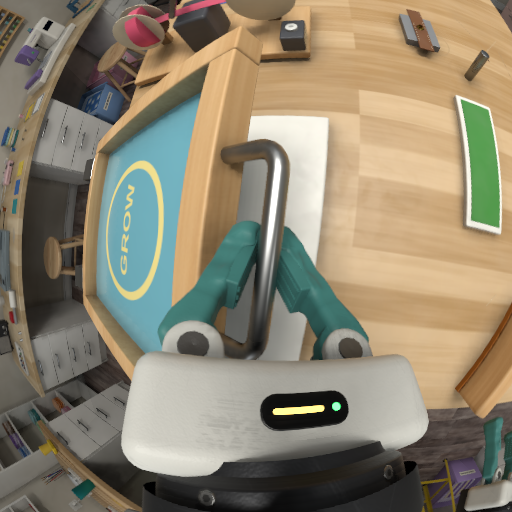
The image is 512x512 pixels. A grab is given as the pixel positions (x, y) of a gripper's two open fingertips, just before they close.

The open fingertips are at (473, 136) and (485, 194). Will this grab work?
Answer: No

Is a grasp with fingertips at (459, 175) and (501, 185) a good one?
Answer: Yes

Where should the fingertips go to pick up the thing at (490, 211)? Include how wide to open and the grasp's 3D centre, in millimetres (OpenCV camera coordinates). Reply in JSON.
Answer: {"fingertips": [[455, 153], [501, 169]], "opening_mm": 90, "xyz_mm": [312, -132, 205]}

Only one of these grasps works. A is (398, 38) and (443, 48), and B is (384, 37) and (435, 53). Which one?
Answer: A

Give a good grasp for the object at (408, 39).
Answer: [[396, 27], [439, 38]]

